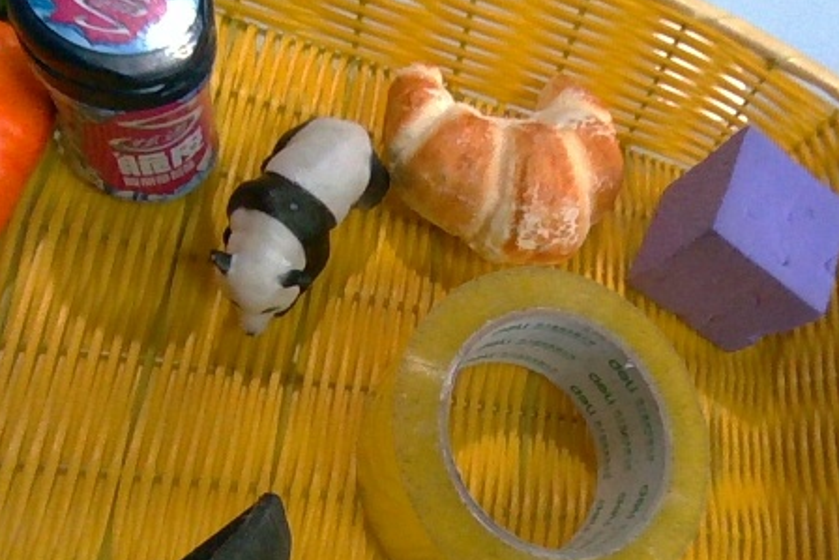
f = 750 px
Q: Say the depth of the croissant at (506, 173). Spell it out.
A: twenty-six centimetres
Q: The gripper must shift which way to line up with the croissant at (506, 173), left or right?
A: left
